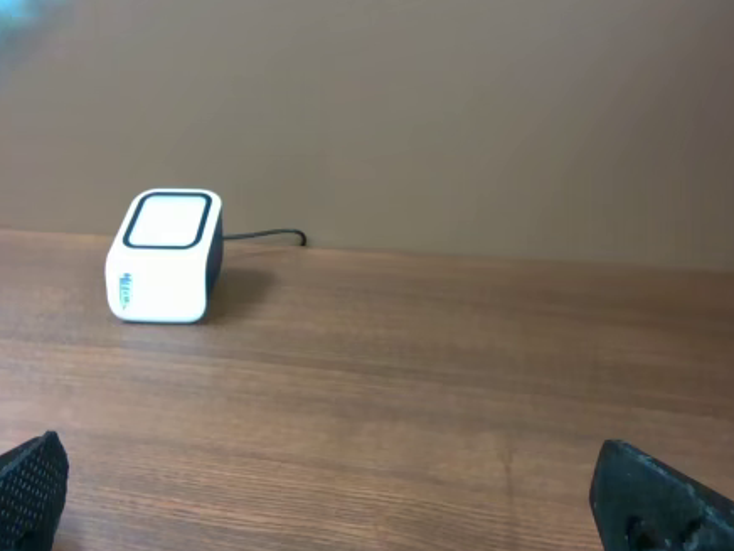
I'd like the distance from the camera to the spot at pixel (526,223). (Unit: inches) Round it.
Approximately 25in
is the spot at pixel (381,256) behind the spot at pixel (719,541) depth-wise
Yes
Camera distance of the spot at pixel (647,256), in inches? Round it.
Approximately 25in
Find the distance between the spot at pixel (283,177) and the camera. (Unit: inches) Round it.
Approximately 24in
